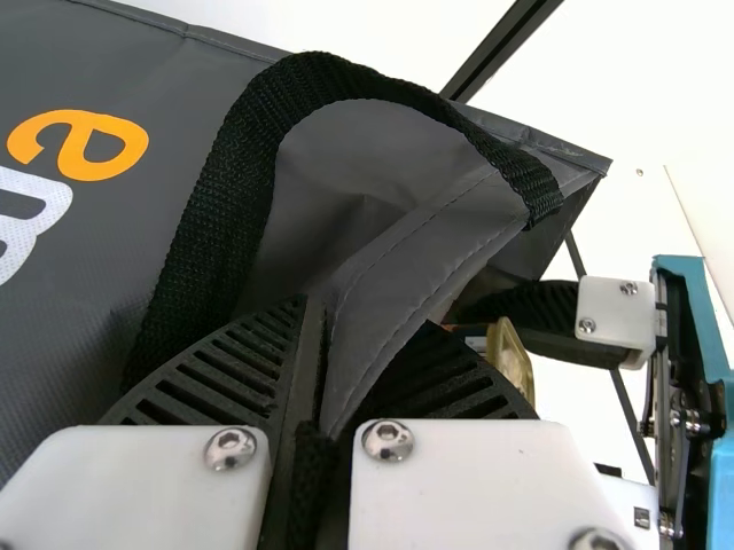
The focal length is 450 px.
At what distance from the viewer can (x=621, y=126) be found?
0.581 metres

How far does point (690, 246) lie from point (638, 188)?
123 mm

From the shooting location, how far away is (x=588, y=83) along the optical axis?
47.7cm

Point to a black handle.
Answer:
[235, 183]

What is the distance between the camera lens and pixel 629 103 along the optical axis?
0.532 m

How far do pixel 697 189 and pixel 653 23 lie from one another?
1.273 ft

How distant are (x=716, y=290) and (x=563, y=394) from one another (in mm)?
399

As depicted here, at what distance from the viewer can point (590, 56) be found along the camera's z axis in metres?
0.436

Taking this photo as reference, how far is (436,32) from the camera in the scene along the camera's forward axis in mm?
371

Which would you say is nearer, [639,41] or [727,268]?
[639,41]

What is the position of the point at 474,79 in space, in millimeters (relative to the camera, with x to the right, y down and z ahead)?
(104, -183, 433)

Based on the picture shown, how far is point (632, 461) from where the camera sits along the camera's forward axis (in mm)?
469

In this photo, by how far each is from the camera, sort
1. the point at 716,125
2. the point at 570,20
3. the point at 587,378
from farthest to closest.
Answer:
the point at 716,125
the point at 587,378
the point at 570,20

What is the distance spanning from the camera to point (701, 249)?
68.1 cm

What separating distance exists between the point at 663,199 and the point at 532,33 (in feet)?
1.449

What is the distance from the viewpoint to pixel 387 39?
37.0cm

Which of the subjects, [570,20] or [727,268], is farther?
[727,268]

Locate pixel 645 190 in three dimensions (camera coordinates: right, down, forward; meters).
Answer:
(0.422, -0.117, 0.672)
